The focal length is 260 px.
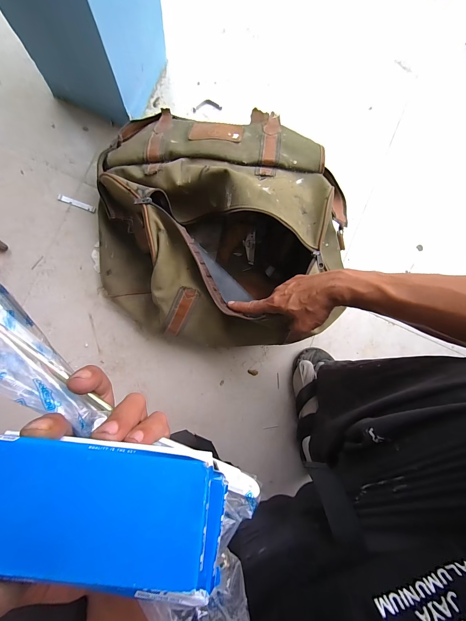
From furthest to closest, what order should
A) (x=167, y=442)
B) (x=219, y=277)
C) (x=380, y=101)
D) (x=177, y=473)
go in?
(x=380, y=101) → (x=219, y=277) → (x=167, y=442) → (x=177, y=473)

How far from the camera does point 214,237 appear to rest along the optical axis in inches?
22.27

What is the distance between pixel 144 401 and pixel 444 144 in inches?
35.34

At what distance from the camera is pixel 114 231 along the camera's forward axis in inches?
20.72

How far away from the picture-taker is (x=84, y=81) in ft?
1.556

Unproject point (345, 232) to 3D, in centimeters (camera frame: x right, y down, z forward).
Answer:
(27.5, -19.0, 63.7)

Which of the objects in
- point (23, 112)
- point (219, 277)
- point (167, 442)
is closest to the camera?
point (167, 442)

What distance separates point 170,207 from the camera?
475mm

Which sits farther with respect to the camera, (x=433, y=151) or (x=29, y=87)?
(x=433, y=151)

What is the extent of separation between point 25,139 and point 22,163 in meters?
0.049

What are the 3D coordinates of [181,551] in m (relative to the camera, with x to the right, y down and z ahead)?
(-0.024, 0.113, 0.123)

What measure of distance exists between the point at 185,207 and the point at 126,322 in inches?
10.44

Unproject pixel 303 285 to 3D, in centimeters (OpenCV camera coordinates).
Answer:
(9.9, -3.6, 37.0)

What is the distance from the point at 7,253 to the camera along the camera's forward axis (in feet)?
1.751

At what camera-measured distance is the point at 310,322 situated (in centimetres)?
36.3

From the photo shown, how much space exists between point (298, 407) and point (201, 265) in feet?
1.227

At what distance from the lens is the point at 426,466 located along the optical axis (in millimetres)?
252

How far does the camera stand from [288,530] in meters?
0.317

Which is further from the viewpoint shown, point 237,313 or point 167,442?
point 237,313

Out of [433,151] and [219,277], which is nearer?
[219,277]

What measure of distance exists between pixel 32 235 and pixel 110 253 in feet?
0.569

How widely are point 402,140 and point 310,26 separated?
0.345m

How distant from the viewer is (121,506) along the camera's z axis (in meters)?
0.131
